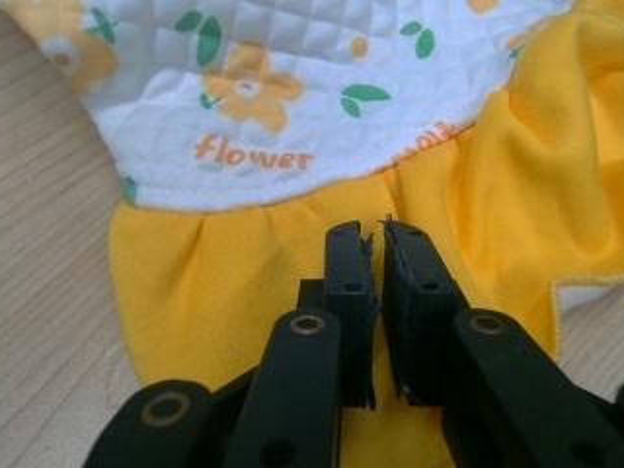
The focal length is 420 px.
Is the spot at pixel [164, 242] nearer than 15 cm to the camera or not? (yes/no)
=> Yes
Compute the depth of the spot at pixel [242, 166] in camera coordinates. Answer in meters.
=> 0.122 m
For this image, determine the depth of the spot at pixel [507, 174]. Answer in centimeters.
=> 12.1 cm
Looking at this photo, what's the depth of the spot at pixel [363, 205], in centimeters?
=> 10.3 cm
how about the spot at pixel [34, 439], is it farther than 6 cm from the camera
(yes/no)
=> Yes
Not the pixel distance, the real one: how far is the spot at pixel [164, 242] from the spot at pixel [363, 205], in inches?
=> 1.9 in
